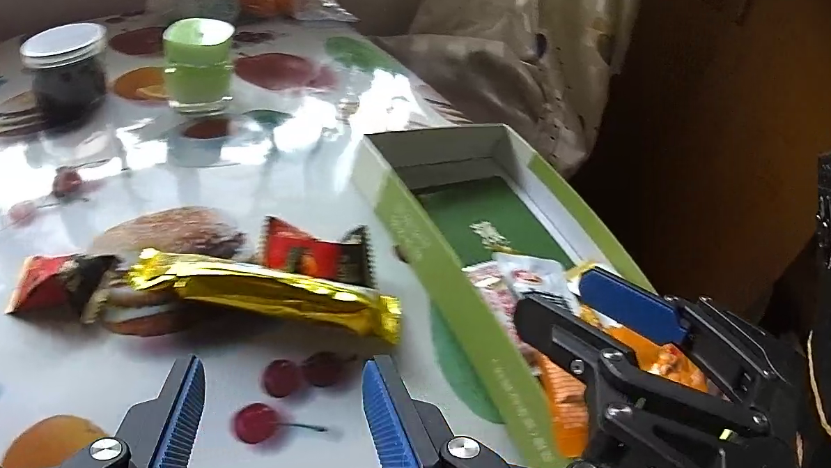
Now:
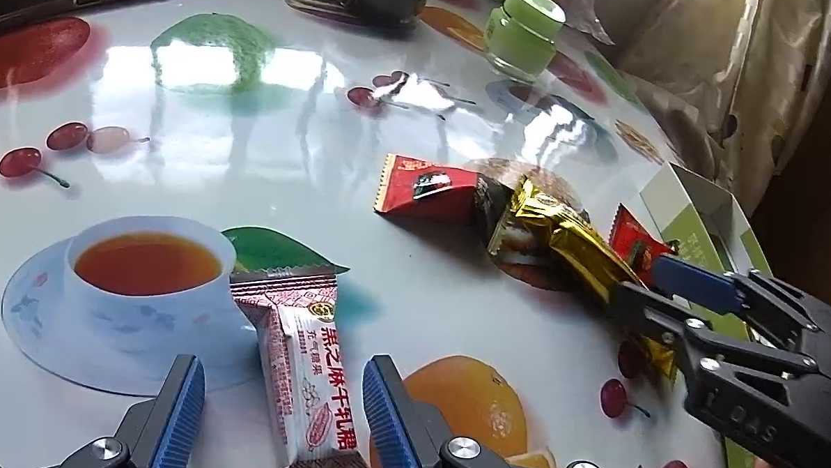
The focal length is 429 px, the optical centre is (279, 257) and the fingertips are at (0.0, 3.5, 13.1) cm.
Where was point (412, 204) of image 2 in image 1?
[26, 300]
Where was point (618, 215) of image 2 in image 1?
[268, 229]
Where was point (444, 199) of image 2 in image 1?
[43, 290]
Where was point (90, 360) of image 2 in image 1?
out of view
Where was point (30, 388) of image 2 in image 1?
out of view
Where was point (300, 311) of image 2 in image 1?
out of view
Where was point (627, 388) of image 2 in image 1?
[280, 408]
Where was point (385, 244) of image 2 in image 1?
[11, 338]
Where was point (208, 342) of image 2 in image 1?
out of view
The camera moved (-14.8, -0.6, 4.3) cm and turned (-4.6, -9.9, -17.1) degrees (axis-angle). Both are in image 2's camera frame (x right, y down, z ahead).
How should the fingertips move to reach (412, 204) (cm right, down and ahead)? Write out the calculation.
In image 1: (26, 300)
Lens distortion: too large to triangulate
Estimated depth: about 16.8 cm
Right of the camera: about 5.4 cm
Down from the camera: about -2.2 cm
From the fingertips = (right, down, depth) - fingertips = (5.4, -2.2, 16.8) - (0.0, 3.5, 13.1) = (5.4, -5.7, 3.7) cm
Between the fingers? no
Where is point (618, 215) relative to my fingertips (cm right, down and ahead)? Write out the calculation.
In image 1: (268, 229)
Lens distortion: too large to triangulate
Estimated depth: about 18.3 cm
Right of the camera: about 18.9 cm
Down from the camera: about -2.3 cm
From the fingertips = (right, down, depth) - fingertips = (18.9, -2.3, 18.3) - (0.0, 3.5, 13.1) = (18.9, -5.8, 5.2) cm
Between the fingers? no
